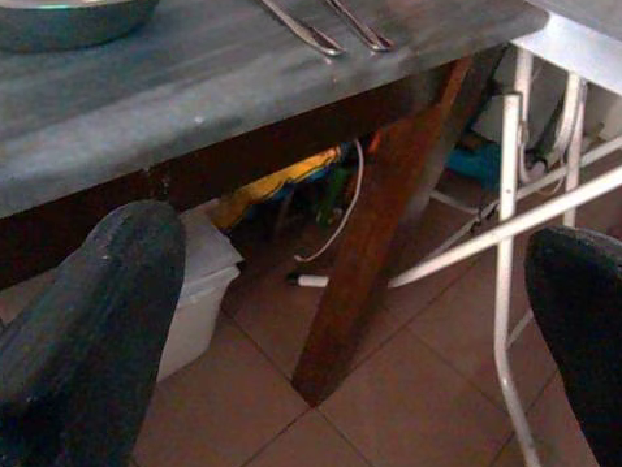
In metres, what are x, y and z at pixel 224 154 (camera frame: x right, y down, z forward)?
(-0.048, -0.044, 0.293)

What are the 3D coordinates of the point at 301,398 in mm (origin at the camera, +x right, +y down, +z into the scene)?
(-17, 283, 934)

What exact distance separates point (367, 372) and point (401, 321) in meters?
0.15

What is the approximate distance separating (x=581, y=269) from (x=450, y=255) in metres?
0.85

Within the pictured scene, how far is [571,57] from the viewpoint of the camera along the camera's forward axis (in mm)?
512

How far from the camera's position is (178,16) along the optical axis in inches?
12.49

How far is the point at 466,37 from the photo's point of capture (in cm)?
41.5

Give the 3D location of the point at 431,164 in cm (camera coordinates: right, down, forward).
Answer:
(13.5, -7.7, 59.4)

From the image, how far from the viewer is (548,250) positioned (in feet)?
0.30

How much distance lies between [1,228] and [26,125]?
1.71 inches

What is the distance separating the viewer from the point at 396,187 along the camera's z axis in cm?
62.2

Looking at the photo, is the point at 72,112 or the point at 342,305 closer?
the point at 72,112

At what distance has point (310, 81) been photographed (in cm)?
29.9

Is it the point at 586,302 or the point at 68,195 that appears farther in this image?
the point at 68,195

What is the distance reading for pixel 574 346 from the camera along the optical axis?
0.09m

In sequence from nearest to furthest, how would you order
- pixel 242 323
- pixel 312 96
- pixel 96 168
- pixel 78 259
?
pixel 78 259 → pixel 96 168 → pixel 312 96 → pixel 242 323

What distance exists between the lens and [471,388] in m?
1.02

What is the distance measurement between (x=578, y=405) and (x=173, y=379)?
889 mm

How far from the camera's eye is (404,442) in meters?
0.93

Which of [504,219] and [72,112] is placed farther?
[504,219]

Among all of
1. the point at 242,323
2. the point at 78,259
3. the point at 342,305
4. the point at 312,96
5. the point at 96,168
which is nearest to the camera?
the point at 78,259

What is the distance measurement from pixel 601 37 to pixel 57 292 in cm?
55.1

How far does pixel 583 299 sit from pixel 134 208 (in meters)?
0.07
